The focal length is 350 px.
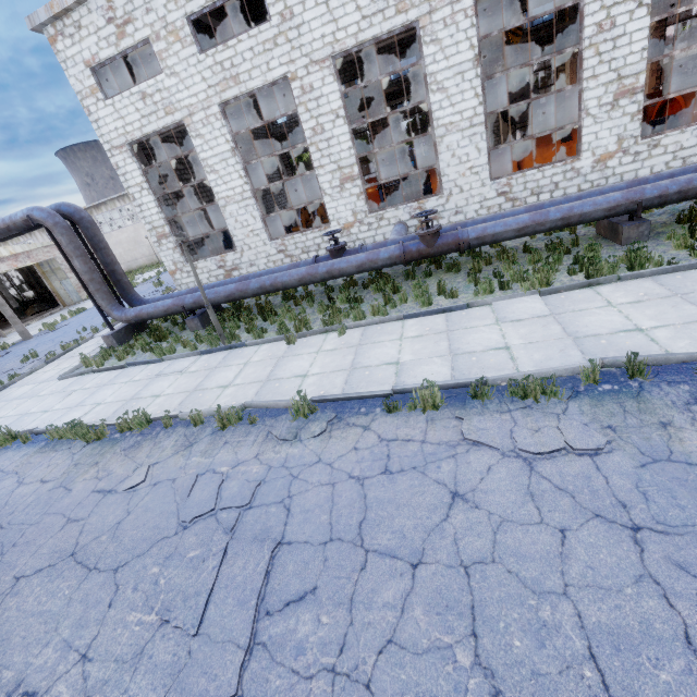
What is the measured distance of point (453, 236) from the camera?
9.48 m

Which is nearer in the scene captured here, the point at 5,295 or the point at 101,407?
the point at 101,407

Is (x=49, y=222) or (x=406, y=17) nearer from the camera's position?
(x=406, y=17)

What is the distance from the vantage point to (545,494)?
145 inches

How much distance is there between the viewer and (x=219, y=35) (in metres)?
18.2

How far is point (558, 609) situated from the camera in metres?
2.82

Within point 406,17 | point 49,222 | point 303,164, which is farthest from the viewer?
point 303,164

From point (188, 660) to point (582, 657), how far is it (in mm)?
3297

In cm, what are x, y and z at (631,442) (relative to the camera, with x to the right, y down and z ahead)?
(319, 106, 394)

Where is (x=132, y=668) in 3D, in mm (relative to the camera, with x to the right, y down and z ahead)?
(-2057, 3042, 3316)

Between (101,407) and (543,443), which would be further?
(101,407)

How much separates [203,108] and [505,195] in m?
11.7

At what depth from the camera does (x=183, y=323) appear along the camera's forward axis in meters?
13.1

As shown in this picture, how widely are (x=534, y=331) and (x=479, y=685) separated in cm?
542

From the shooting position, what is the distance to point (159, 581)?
4059mm

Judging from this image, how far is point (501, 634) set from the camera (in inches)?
109

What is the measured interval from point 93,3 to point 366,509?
60.4 ft

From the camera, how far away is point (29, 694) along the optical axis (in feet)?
11.0

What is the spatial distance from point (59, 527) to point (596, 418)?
784 centimetres

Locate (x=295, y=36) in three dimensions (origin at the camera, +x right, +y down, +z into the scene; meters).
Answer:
(-1.74, -10.28, 11.48)

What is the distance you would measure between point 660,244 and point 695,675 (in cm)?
910

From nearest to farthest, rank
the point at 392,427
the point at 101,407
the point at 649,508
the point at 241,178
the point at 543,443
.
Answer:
the point at 649,508 → the point at 543,443 → the point at 392,427 → the point at 101,407 → the point at 241,178

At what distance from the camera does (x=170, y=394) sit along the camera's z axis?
8.49 metres
